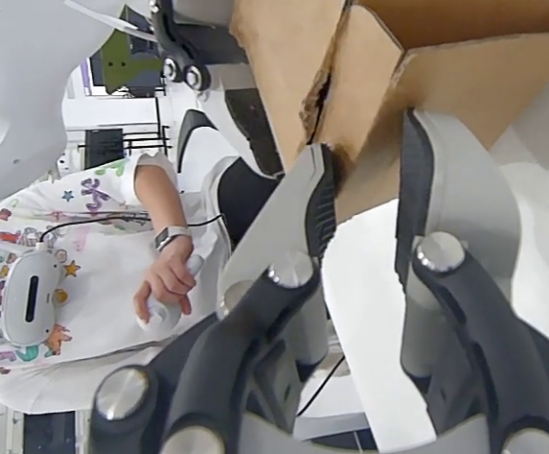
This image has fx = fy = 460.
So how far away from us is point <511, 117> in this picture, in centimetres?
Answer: 13.5 cm
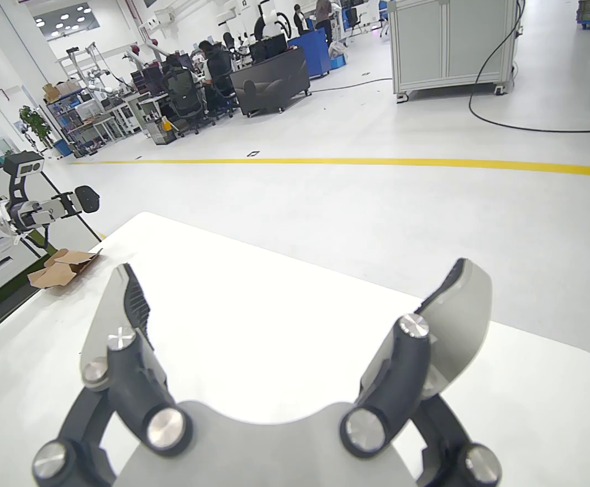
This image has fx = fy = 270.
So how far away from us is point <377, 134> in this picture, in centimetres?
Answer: 226.0 cm
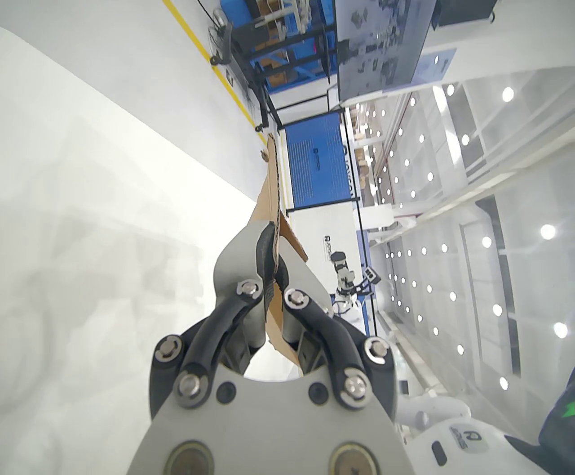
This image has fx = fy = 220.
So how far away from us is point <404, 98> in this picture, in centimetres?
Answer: 425.8 cm
